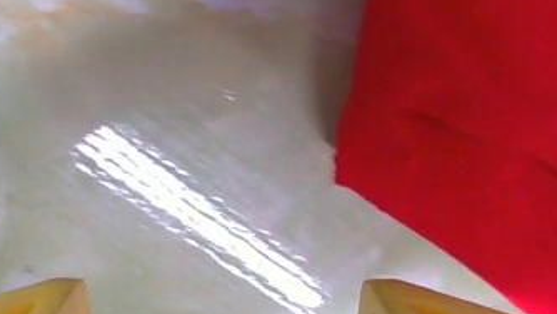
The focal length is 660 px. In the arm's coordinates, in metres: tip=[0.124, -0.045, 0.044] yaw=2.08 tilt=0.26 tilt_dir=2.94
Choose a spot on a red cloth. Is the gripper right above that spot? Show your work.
Red cloth: at (546, 116)
Where the gripper would land: (192, 162)
Offset right in the image ~ 0.073 m
Offset up in the image ~ 0.007 m
Image right, in the arm's axes = (cos(yaw), sin(yaw)) = (cos(2.08), sin(2.08)) = (-0.487, 0.873)
Image up, in the arm's axes = (-sin(yaw), cos(yaw)) = (-0.873, -0.487)
Move = offset right * image right + offset up * image up = 0.073 * (-0.487, 0.873) + 0.007 * (-0.873, -0.487) = (-0.042, 0.060) m
Goal = tip + move = (0.124, -0.045) + (-0.042, 0.060) = (0.082, 0.015) m
Distance to move = sqrt((-0.042)**2 + 0.060**2) = 0.073 m
Lined up (within 0.02 m)? 0.073 >= 0.02, so no
